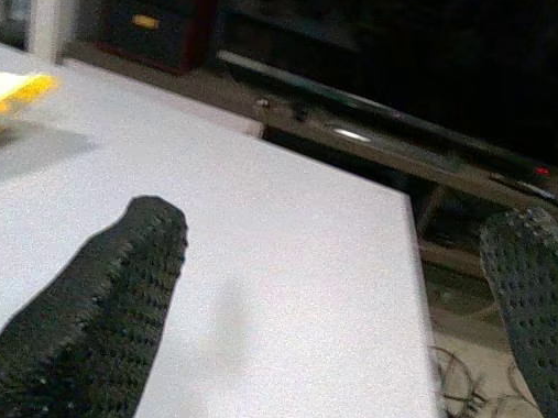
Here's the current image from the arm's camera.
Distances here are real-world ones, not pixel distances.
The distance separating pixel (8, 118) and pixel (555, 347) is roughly 53.7 cm.
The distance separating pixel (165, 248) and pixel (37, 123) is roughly 47.6 cm.
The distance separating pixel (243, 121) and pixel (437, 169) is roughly 49.0 cm.
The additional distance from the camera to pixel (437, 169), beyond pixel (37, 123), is 59.5 cm.
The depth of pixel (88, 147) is 47.7 cm.
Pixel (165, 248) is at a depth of 8.8 cm.
